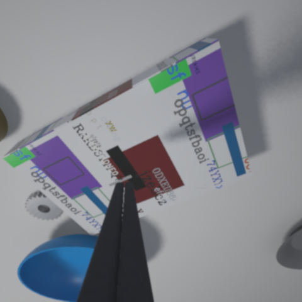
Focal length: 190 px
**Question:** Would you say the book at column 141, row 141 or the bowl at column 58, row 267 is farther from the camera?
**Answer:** bowl

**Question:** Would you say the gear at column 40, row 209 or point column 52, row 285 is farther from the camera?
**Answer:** point column 52, row 285

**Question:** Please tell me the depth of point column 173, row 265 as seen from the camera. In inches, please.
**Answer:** 13.9

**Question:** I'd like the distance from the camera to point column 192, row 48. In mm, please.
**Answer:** 147

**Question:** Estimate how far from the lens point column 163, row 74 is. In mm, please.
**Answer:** 139

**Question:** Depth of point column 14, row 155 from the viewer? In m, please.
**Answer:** 0.164

